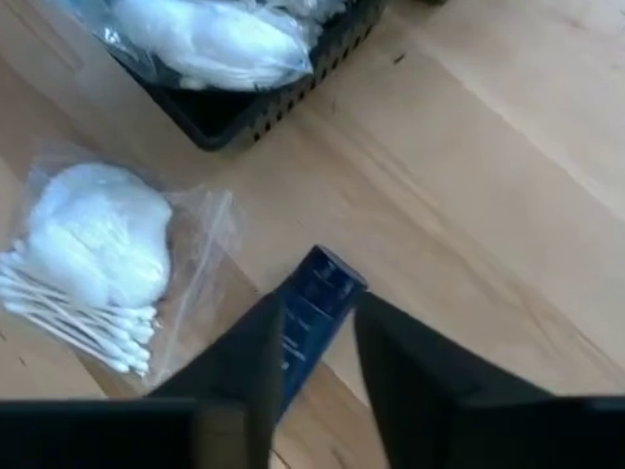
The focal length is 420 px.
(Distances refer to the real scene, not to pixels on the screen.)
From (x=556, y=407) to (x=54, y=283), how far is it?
0.199 meters

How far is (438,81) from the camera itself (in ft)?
0.660

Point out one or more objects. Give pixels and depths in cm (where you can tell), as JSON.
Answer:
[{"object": "black mesh tray", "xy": [225, 124]}, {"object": "dark blue tube", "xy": [318, 289], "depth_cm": 16.8}]

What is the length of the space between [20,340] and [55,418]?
0.692 ft

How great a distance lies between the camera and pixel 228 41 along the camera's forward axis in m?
0.149

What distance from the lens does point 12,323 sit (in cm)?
20.1

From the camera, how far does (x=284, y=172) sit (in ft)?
0.658

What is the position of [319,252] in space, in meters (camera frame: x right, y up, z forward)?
(0.003, -0.007, 0.173)

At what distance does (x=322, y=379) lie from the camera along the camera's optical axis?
186mm

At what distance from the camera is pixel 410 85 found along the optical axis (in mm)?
202

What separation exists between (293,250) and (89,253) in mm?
91

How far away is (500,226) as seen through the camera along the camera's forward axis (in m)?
0.190

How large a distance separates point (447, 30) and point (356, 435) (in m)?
0.190

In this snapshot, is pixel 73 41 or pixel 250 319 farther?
pixel 73 41

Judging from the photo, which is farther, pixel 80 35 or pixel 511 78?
pixel 80 35

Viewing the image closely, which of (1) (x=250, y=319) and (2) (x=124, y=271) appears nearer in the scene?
(1) (x=250, y=319)

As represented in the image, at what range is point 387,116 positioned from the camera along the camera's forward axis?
201 millimetres

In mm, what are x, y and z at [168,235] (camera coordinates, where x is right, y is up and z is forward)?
(-68, 0, 196)
